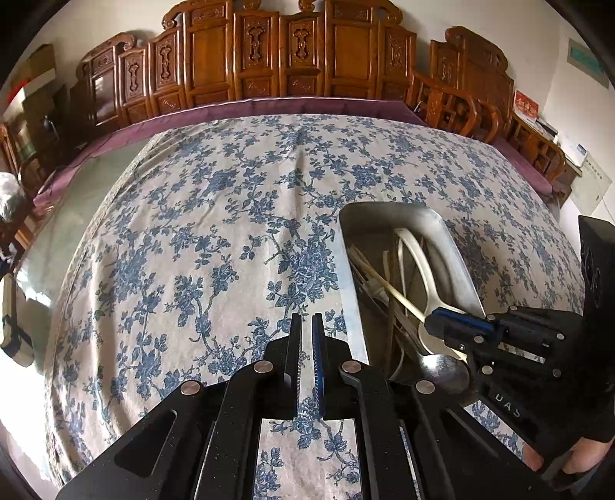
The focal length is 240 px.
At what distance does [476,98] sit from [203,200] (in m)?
0.922

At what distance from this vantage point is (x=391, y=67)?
0.850m

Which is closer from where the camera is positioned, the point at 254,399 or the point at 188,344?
the point at 254,399

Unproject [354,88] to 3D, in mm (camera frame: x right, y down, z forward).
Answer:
(239, -874, 943)

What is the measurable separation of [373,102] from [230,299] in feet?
3.739

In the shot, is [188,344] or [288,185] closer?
[188,344]

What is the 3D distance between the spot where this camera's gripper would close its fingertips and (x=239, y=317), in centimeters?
11.1

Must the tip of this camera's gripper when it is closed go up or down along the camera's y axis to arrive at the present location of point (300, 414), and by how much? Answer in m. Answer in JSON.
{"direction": "down", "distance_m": 0.093}

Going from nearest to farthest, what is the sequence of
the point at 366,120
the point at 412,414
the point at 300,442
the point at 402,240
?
1. the point at 412,414
2. the point at 300,442
3. the point at 402,240
4. the point at 366,120

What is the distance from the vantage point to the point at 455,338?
134 mm

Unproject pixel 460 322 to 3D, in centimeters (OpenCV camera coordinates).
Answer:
(10.8, 4.3, 13.8)

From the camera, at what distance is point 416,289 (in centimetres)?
23.9

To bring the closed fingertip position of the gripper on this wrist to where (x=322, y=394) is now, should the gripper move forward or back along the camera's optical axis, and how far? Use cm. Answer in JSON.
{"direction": "back", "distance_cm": 5.9}

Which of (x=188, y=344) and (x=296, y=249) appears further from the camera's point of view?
(x=296, y=249)

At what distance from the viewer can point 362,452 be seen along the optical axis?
0.047 metres

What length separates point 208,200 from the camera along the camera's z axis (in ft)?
1.025

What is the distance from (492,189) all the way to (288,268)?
0.480 meters

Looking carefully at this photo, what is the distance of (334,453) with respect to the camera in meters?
0.148

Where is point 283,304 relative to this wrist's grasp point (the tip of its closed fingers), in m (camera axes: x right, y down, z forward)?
(-0.022, 0.007, 0.096)

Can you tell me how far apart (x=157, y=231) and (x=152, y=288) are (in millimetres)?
92

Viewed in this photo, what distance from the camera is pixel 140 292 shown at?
0.738 ft

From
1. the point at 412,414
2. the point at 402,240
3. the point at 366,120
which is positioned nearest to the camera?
the point at 412,414

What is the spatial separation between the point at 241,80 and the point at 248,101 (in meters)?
0.156

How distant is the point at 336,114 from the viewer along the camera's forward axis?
31.02 inches

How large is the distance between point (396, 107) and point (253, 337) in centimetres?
118.7

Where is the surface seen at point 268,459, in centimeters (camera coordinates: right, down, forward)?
(-3.2, 16.3, 14.3)

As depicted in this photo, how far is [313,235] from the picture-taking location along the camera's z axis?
0.919 ft
